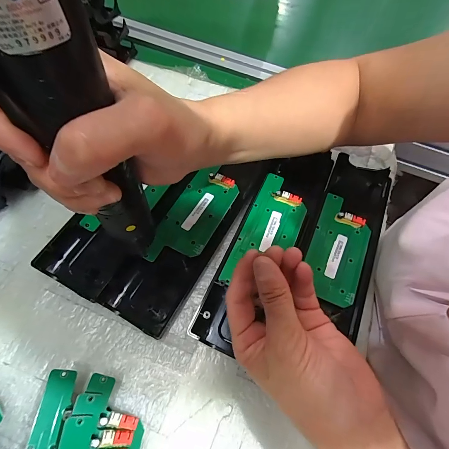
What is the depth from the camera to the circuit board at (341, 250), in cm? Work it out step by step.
Edges: (343, 198), (316, 294)
True size parallel to the image plane ≈ 10.1 cm
Size in the image = √((343 - 316)² + (294 - 198)²) = 100 px
Focal length ≈ 280 px
Depth = focal length × true size / size in the image = 280 × 10.1 / 100 = 28.3 cm
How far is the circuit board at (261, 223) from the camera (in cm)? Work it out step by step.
Edges: (278, 175), (226, 285)
True size parallel to the image plane ≈ 12.5 cm
Size in the image = √((278 - 226)² + (285 - 175)²) = 122 px
Depth = focal length × true size / size in the image = 280 × 12.5 / 122 = 28.7 cm
